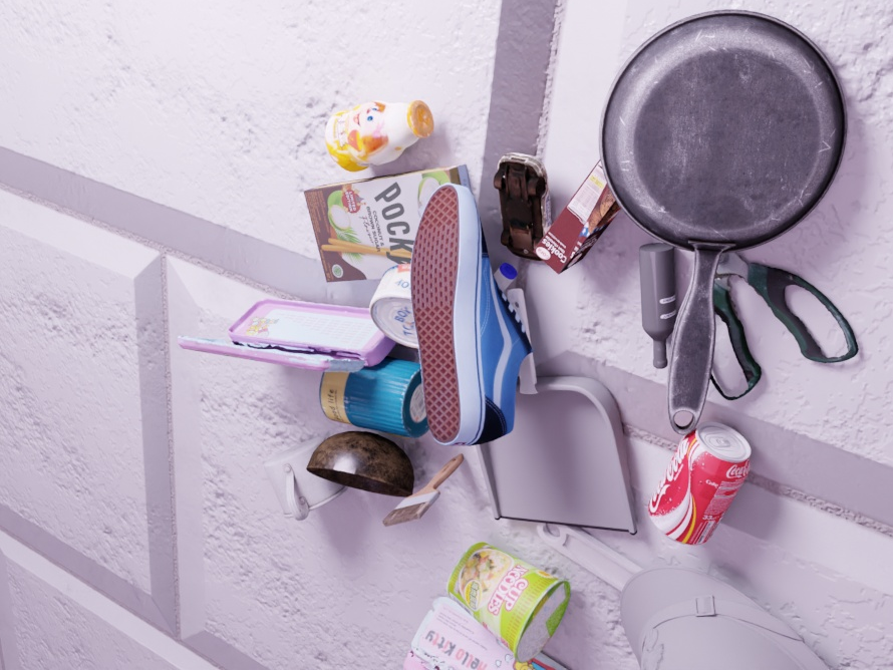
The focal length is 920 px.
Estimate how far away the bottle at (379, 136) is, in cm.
89.1
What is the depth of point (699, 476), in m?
0.802
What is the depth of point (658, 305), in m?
0.802
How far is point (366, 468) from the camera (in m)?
1.004
